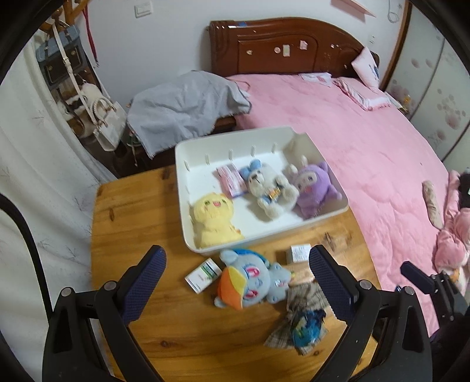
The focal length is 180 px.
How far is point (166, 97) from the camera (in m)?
0.695
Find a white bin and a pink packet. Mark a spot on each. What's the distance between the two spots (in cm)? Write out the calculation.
White bin: at (279, 147), depth ≈ 46.8 cm
Pink packet: at (234, 186), depth ≈ 39.4 cm
Difference across the image ≈ 16.5 cm
Depth difference = 46.8 - 39.4 = 7.4 cm
Straight-line distance = √(difference across the image² + depth difference²) = √(16.5² + 7.4²) = 18.1 cm
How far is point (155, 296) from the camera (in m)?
0.291
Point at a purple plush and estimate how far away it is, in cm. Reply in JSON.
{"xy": [312, 182], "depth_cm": 33.9}
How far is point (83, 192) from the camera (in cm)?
48.6
